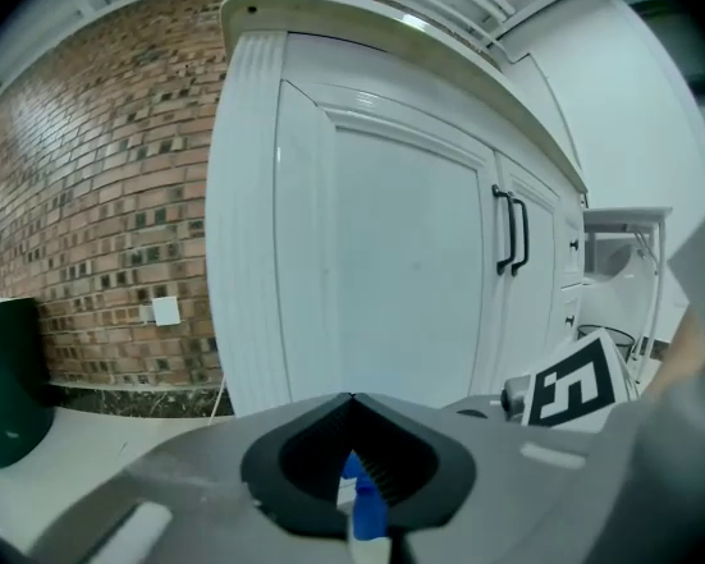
Operator: I want to know how far the point at (498, 311) is from the camera. Round it. Reply in plain English.
Robot: Roughly 24 cm from the viewpoint.
Operator: Of the point at (177, 331) and the point at (402, 252), which is a longer way from the camera? Reply in plain English.
Robot: Probably the point at (177, 331).
Operator: camera to the point at (232, 239) distance pls
Round it. Reply in plain English.
Robot: It's 12 cm away.
Operator: Is the point at (370, 301) nearer the camera than the point at (282, 306), or is it the reverse? Reply in plain English.
Robot: The point at (282, 306) is nearer.
